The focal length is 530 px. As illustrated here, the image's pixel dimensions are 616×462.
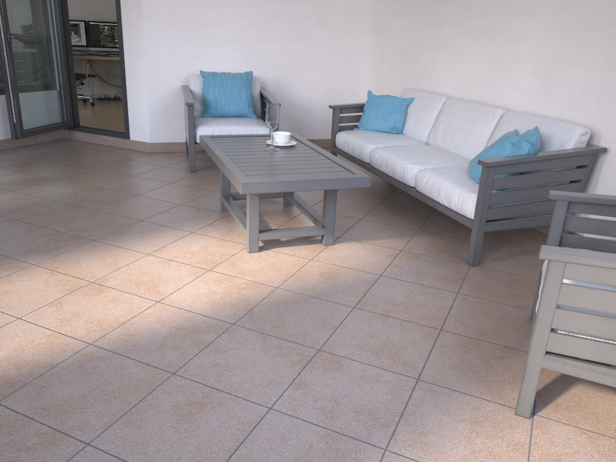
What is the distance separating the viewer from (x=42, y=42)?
504 cm

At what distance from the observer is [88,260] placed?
9.24 feet

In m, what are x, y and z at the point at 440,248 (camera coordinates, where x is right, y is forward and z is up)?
(0.80, 3.21, -0.10)

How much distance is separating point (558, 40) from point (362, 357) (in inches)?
96.8

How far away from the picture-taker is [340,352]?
2114 millimetres

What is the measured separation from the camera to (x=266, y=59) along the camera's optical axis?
529cm

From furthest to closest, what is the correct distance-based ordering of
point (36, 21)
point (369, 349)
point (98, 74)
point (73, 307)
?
point (98, 74)
point (36, 21)
point (73, 307)
point (369, 349)

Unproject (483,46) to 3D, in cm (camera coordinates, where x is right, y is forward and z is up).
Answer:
(130, 395, 137)

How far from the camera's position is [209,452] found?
1585 mm

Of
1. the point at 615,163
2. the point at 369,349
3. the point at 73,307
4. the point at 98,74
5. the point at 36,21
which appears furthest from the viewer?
the point at 98,74

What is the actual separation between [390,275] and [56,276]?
1.68 meters

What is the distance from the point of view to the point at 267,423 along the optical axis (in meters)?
1.71

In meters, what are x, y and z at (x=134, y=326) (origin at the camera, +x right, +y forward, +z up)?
(-0.72, 2.22, -0.40)

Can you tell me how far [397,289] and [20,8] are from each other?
4.31 metres

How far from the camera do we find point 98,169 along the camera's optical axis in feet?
14.9

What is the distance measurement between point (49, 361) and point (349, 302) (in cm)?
128

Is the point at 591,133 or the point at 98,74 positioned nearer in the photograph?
the point at 591,133

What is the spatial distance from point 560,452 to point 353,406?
2.14 feet

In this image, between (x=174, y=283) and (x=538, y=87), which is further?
(x=538, y=87)

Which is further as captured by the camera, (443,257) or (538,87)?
(538,87)

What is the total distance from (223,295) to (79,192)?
1.98m

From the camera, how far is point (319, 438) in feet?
5.44

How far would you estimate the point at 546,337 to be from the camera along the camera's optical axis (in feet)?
5.52
